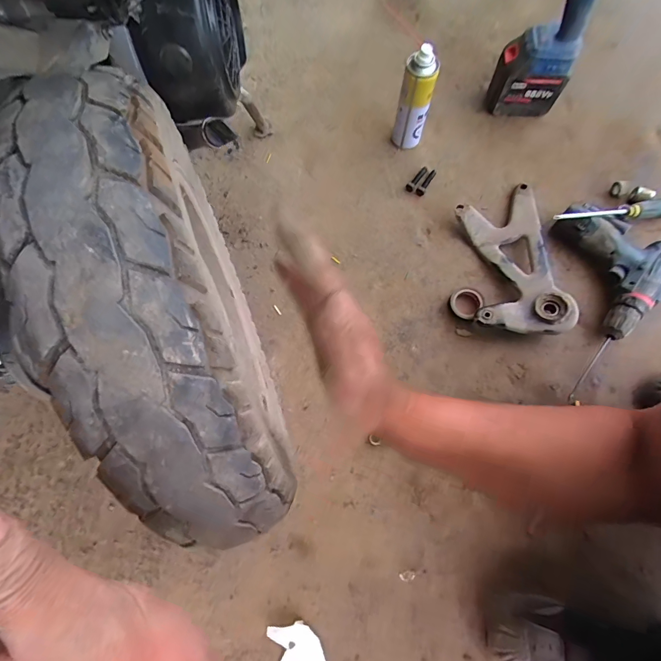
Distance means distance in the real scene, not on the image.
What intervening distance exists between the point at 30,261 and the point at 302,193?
0.568m

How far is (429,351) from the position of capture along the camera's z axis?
605 millimetres

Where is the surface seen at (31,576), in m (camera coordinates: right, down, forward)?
(-0.099, 0.081, 0.125)

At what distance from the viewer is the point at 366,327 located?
0.265 m

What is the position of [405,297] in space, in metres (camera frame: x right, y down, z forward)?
(0.125, -0.054, 0.632)

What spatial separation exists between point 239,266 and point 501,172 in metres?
0.516

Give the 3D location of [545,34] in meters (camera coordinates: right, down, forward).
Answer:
(0.350, -0.482, 0.614)

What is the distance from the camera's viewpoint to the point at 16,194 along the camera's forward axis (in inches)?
7.07

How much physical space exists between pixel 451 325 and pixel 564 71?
49.2cm

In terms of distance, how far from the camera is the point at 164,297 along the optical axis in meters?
0.184

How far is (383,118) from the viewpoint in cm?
77.5

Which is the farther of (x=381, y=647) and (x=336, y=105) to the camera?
(x=336, y=105)

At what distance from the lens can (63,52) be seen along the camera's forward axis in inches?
10.88

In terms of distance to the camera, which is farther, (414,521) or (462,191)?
(462,191)

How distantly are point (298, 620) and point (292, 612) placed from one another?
0.012 meters

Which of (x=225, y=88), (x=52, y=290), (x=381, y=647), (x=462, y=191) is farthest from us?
(x=462, y=191)

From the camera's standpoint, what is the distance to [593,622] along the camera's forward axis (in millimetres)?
465

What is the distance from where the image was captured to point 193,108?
0.409 meters

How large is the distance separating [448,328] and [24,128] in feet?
1.828

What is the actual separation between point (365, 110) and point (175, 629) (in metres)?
0.843

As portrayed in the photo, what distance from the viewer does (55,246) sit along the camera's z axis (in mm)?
173

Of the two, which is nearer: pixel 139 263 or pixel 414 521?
pixel 139 263

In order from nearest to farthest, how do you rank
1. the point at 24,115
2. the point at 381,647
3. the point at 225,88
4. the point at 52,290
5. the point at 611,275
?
the point at 52,290, the point at 24,115, the point at 225,88, the point at 381,647, the point at 611,275
